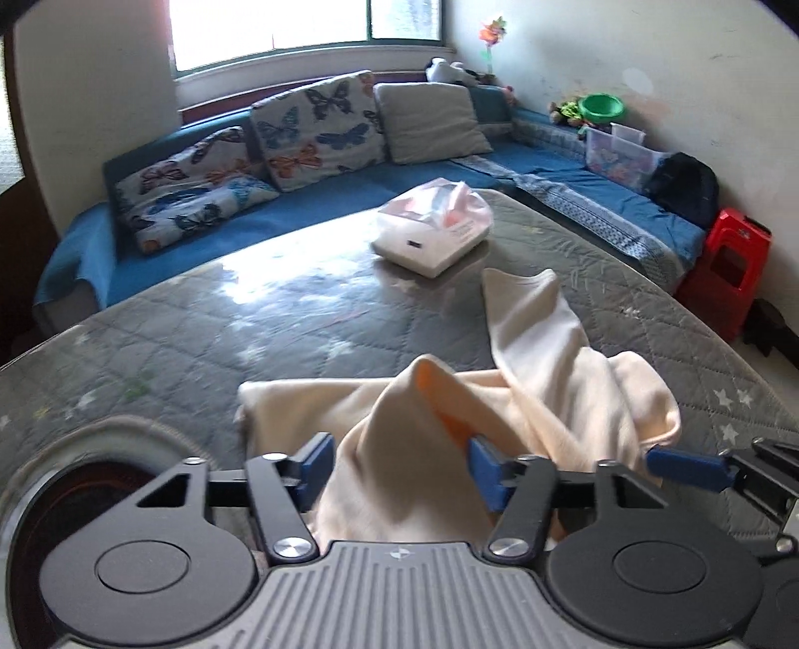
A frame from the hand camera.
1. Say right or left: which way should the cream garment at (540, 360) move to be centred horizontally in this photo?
left
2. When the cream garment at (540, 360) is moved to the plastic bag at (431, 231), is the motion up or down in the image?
up
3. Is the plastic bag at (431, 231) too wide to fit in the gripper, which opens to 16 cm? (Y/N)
N
